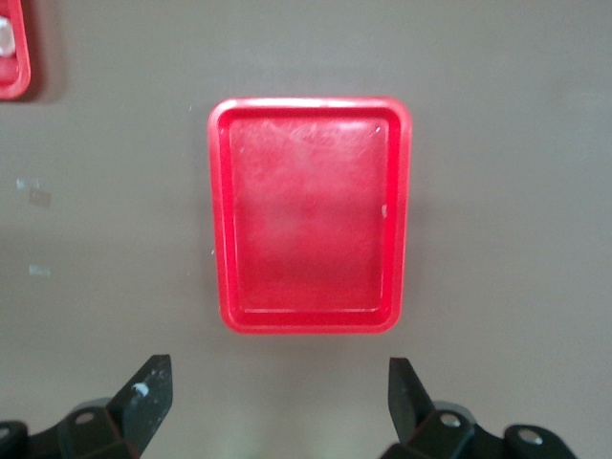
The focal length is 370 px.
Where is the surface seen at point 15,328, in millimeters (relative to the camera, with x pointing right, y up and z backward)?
(-467, -156, -585)

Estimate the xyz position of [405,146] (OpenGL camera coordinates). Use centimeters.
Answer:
(13.1, 11.4, -49.8)

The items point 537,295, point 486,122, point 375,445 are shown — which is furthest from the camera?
point 375,445

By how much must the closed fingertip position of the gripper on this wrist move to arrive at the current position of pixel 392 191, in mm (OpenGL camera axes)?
(129, 115, -357)

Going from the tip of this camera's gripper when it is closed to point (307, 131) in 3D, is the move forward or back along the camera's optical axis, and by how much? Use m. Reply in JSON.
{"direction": "forward", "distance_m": 0.347}

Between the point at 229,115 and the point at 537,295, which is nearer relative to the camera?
the point at 229,115

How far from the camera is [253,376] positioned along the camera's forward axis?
606 millimetres

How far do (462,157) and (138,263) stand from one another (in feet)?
1.642

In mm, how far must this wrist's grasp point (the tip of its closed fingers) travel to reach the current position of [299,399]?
504

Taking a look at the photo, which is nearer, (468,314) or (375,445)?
(468,314)

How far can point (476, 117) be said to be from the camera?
50.7 cm

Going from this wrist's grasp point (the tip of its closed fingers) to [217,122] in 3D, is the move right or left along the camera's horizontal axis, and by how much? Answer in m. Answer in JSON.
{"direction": "left", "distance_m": 0.108}

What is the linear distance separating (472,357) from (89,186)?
64.5cm

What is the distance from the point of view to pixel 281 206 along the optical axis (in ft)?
1.758

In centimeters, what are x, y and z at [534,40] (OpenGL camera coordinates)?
(29.8, 25.1, -48.3)

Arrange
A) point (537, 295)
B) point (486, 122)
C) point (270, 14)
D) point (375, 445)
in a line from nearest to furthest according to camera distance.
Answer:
point (270, 14) < point (486, 122) < point (537, 295) < point (375, 445)

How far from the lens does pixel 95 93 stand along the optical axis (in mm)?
499

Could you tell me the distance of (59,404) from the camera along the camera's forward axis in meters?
0.619

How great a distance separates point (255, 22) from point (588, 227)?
557 millimetres

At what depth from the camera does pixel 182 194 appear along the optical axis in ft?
1.749

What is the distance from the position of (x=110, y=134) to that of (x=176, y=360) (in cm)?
36.2

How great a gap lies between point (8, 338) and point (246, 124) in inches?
20.26

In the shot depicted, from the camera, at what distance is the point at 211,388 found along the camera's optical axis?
612 millimetres

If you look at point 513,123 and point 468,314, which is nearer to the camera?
point 513,123

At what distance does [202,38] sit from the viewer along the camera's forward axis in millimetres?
483

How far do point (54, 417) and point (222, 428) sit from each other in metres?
0.285

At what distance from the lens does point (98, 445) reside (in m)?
0.096
